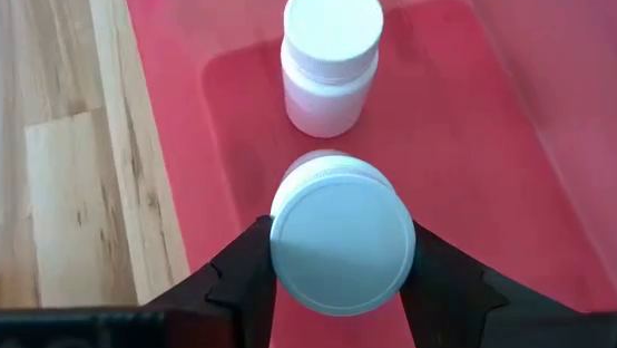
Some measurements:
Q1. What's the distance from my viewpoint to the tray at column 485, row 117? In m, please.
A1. 0.196 m

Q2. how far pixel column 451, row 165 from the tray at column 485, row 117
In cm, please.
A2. 3.4 cm

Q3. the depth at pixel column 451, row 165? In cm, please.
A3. 18.9 cm

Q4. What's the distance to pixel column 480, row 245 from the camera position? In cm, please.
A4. 17.8 cm

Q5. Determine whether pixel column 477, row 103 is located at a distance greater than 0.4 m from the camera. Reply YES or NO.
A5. NO

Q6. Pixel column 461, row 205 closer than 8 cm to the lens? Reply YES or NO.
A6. NO

